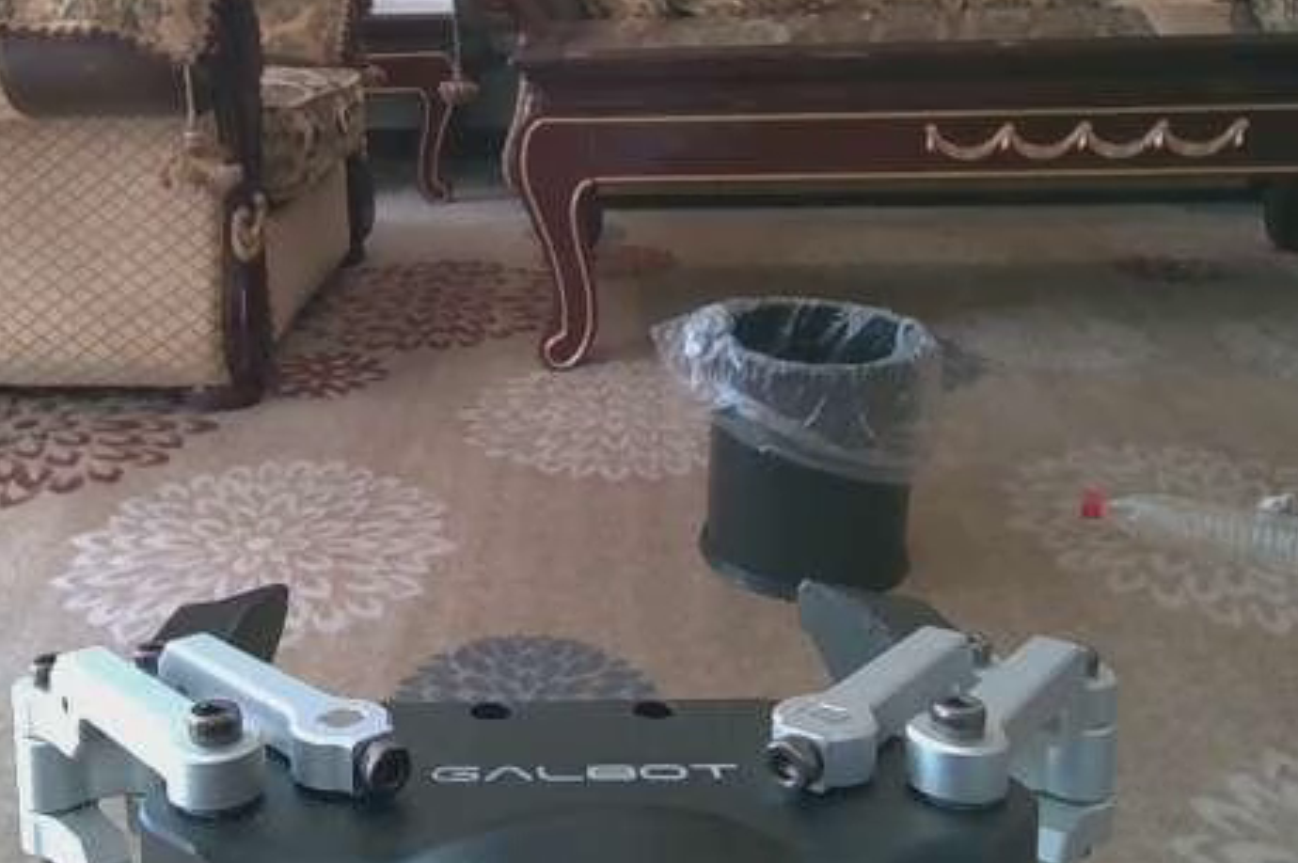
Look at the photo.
**Question:** How wide must the gripper open to fit around the plastic liner?
**Answer:** 28.5 centimetres.

**Question:** Work out how far the plastic liner located at [828, 384] is from the bottle located at [1265, 534].
**Answer:** 53.3 centimetres.

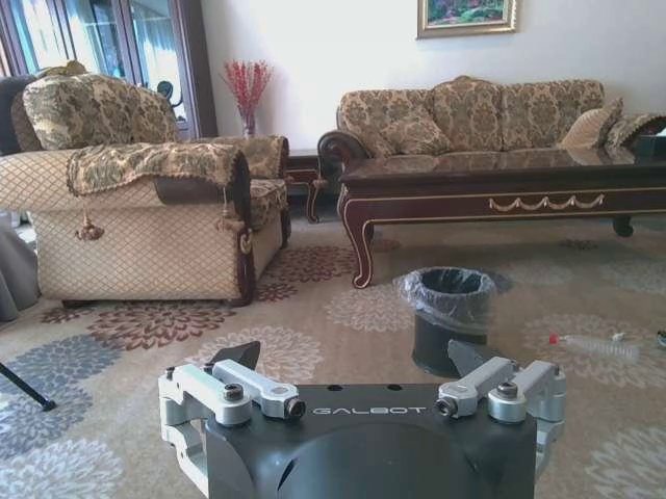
**Question:** Work out how far the plastic liner located at [452, 295] is from the framed painting located at [442, 18].
**Answer:** 306.0 centimetres.

